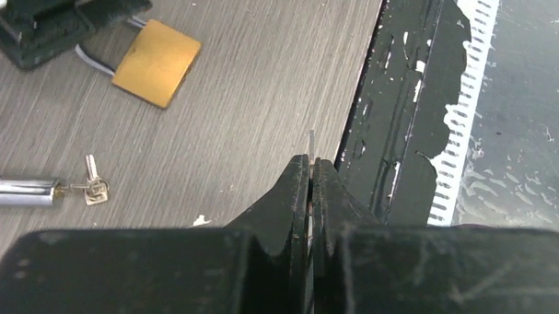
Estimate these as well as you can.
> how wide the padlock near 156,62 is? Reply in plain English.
Edge to edge, the padlock near 156,62 spans 5.0 cm.
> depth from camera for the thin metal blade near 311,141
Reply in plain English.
Judging by eye, the thin metal blade near 311,141 is 37.8 cm from the camera.
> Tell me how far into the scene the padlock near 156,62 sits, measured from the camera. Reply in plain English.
The image puts the padlock near 156,62 at a depth of 33.6 cm.
